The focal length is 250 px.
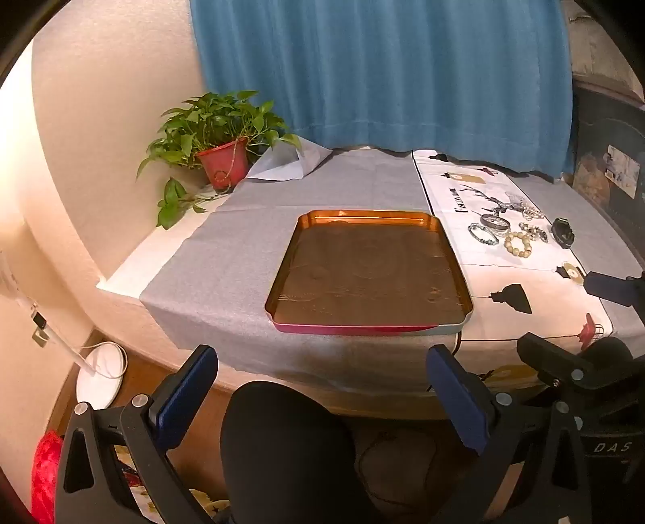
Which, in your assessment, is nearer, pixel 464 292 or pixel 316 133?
pixel 464 292

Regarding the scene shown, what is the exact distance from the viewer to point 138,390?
733mm

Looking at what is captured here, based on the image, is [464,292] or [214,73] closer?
[464,292]

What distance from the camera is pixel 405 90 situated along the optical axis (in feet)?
1.841

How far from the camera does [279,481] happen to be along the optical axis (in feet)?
0.517

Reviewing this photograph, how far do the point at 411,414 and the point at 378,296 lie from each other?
0.466m

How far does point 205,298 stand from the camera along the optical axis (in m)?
0.345

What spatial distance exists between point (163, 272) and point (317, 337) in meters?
0.336

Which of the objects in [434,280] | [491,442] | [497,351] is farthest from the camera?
[434,280]

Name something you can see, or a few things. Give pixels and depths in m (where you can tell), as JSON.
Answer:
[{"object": "tray", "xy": [439, 231], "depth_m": 0.388}, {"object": "bead bracelet", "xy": [518, 243]}]

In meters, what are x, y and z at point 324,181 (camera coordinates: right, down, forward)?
(0.009, -0.239, 0.618)

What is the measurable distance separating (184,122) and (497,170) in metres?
0.943

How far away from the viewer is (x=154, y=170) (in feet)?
1.731

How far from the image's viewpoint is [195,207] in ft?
1.989

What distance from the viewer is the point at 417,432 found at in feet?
1.860

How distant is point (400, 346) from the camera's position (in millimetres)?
263

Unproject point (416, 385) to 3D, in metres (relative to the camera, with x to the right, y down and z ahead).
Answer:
(0.147, 0.173, 0.336)

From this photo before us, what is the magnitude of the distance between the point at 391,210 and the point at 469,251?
17.8 centimetres
